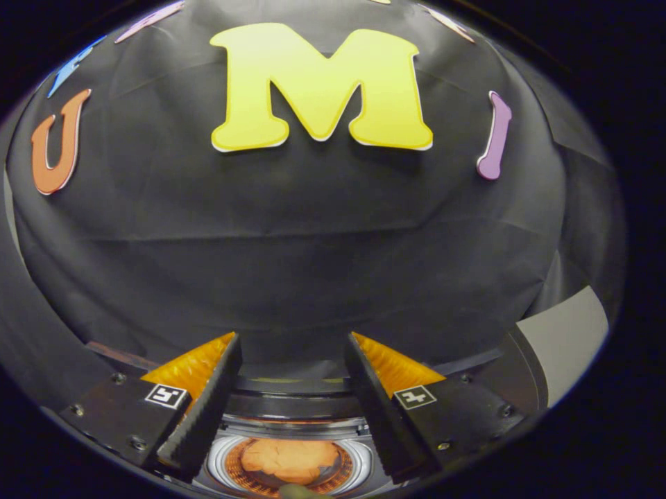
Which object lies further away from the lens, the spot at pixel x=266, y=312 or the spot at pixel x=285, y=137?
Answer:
The spot at pixel x=266, y=312.
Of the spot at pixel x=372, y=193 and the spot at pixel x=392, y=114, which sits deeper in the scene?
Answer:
The spot at pixel x=372, y=193.
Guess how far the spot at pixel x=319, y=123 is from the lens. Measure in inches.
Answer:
Approx. 11.4 inches.
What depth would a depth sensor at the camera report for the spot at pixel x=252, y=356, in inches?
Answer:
Approx. 24.1 inches.
